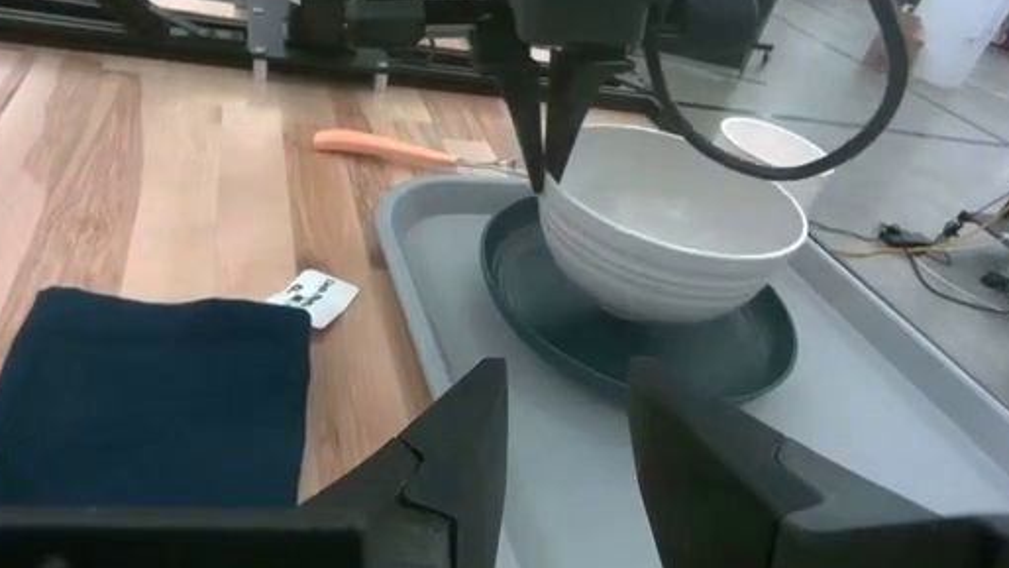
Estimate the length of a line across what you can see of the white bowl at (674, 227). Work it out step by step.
Real size ≈ 12.2 cm
Edge pixels: (545, 177), (766, 281)
Size in pixels = √((766 - 545)² + (281 - 177)²) = 244 px
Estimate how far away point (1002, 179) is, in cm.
380.2
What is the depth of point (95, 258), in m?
0.337
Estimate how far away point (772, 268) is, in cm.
31.9
